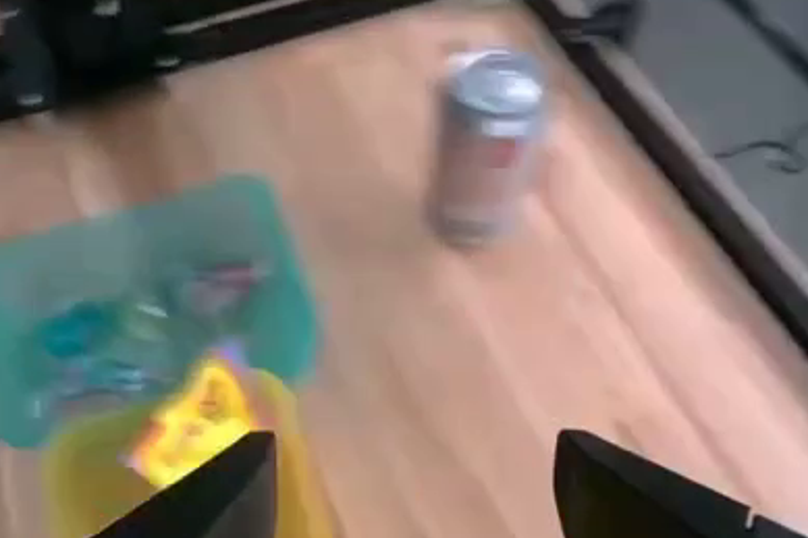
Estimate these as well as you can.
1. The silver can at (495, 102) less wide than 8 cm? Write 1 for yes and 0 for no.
1
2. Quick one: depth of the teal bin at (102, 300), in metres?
0.437 m
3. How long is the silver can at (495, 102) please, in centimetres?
12.8 cm
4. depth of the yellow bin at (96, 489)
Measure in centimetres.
35.5 cm
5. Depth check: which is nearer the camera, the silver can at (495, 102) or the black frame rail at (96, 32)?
the silver can
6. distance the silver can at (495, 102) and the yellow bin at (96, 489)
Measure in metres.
0.301 m
